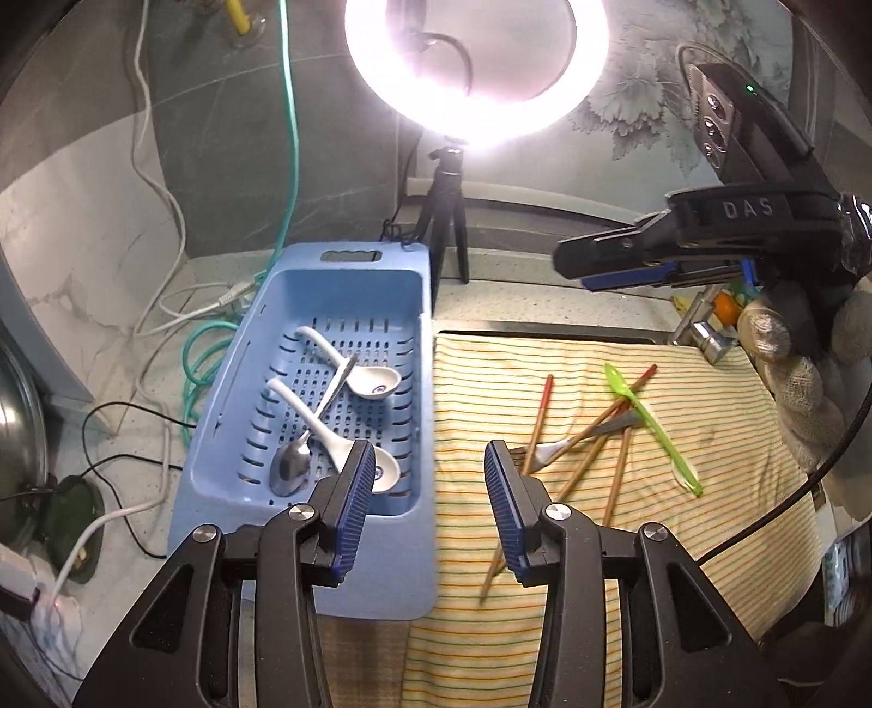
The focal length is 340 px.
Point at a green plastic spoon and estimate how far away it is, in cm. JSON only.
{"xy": [654, 431], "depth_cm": 28.2}
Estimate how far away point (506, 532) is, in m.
0.077
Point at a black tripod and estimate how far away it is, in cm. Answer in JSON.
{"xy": [447, 218], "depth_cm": 36.3}
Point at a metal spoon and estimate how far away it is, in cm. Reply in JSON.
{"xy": [290, 469], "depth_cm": 27.1}
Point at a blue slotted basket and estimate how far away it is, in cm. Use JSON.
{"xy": [391, 554], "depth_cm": 17.2}
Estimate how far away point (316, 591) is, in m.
0.152
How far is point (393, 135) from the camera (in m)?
0.347
